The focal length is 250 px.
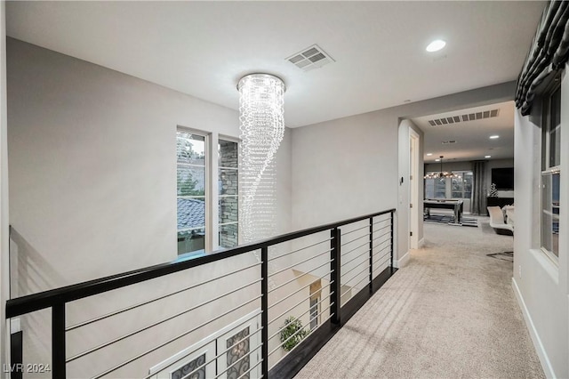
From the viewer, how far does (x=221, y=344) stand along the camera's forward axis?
355 centimetres

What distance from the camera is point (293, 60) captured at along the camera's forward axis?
2.35 m

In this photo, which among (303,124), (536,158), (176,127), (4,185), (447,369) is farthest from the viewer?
(303,124)

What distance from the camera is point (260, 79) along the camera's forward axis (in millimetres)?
2594

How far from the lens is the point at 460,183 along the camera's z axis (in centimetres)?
1151

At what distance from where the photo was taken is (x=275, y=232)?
4578 mm

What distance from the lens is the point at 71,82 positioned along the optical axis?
7.58ft

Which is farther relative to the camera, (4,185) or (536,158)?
(536,158)

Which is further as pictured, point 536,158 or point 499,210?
point 499,210

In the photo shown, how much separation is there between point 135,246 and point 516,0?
381 cm

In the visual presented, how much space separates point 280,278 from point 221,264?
1.65 meters

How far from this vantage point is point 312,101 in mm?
3508

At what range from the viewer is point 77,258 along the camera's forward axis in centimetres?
232

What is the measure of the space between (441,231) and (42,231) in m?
7.73

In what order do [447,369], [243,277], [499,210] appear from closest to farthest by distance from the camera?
[447,369] → [243,277] → [499,210]

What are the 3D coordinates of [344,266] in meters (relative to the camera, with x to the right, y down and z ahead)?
(1.04, 1.33, 4.32)

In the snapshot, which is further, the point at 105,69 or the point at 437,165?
the point at 437,165

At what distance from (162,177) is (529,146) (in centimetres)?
376

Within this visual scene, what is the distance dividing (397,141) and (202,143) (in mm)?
2905

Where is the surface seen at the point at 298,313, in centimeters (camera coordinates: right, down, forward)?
(30, 273, 549)

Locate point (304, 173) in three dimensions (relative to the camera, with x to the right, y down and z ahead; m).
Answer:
(0.39, -0.32, 4.91)

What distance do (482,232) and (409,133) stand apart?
4270 mm

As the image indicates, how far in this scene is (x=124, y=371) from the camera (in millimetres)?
2682
